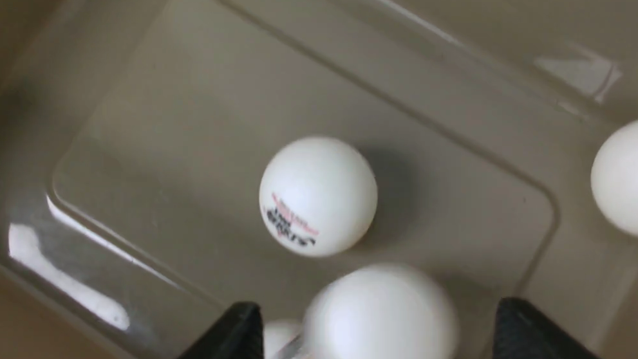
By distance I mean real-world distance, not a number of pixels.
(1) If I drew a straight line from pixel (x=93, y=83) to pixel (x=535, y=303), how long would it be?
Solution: I get 0.185 metres.
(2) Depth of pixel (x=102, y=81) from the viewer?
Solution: It's roughly 0.232 metres from the lens.
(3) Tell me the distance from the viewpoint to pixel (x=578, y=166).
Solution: It's about 0.213 metres away.
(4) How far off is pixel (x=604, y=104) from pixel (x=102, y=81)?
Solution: Roughly 0.191 metres.
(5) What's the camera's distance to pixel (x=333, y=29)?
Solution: The depth is 0.230 metres.
